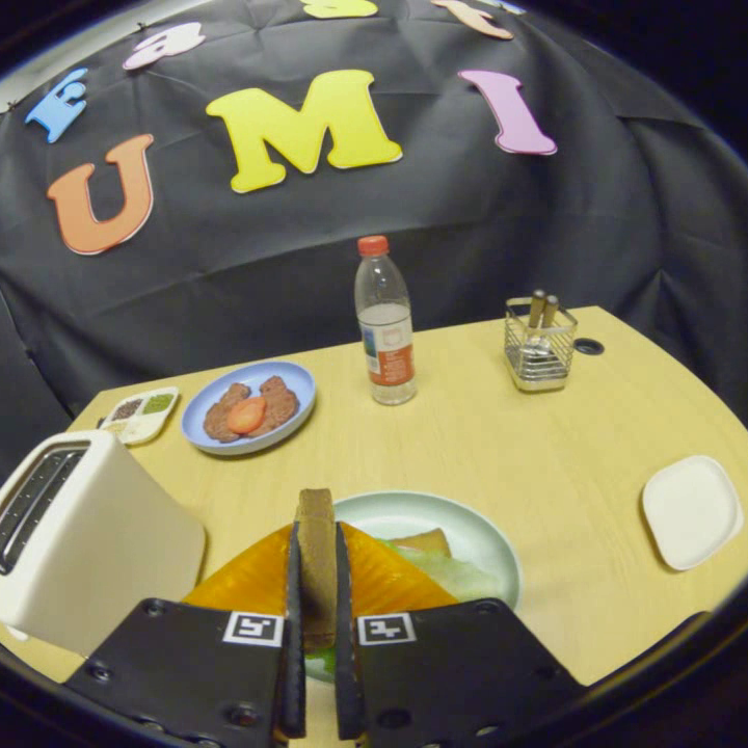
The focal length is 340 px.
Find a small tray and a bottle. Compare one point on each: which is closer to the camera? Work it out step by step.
Small tray: at (136, 427), depth ≈ 50.6 cm
Bottle: at (381, 287), depth ≈ 35.5 cm
Compare the depths: 35.5 < 50.6
Closer to the camera: bottle
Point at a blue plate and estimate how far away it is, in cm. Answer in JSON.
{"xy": [257, 372], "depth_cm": 57.3}
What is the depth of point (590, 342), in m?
0.422
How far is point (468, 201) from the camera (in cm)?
55.9
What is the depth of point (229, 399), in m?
0.523
